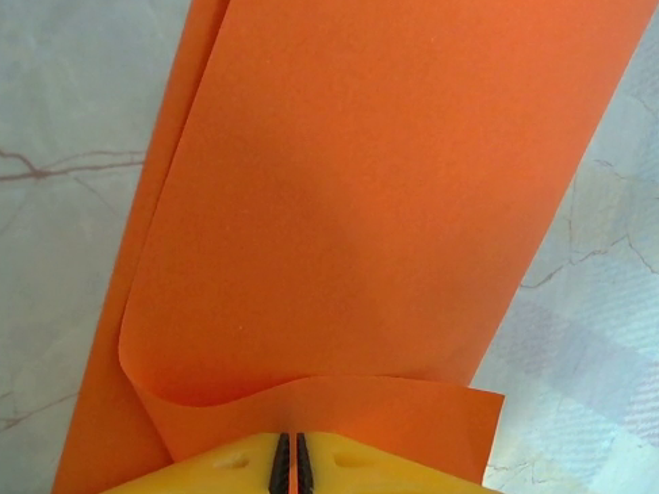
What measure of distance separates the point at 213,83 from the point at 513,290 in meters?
0.095

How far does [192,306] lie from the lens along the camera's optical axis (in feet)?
0.227

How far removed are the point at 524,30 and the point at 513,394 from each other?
0.336 feet

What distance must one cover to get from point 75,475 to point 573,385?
0.173 meters

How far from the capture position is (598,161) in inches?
5.37

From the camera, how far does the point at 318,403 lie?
9.4 centimetres

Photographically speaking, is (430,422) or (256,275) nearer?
(256,275)

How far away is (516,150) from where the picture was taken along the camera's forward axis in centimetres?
10.9

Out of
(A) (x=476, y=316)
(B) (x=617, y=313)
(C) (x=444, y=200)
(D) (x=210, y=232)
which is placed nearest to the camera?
(D) (x=210, y=232)

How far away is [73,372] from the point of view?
6.0 cm

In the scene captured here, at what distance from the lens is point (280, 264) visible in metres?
0.077

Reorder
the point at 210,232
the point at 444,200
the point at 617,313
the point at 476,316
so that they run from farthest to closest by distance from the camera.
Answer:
the point at 617,313
the point at 476,316
the point at 444,200
the point at 210,232

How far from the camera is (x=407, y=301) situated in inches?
4.03

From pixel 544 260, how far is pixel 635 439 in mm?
229

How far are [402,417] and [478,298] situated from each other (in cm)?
3.1

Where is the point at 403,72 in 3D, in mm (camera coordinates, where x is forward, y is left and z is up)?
(80, -11, 26)

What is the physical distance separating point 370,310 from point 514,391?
3.23 inches

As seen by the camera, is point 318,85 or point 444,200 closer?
point 318,85

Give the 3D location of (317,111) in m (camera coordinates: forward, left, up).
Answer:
(0.072, 0.002, 0.018)

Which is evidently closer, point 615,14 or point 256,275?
point 256,275

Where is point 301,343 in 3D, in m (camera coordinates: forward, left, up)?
(0.086, 0.005, -0.016)

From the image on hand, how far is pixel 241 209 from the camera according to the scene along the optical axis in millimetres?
69

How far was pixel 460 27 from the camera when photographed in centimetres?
8.5
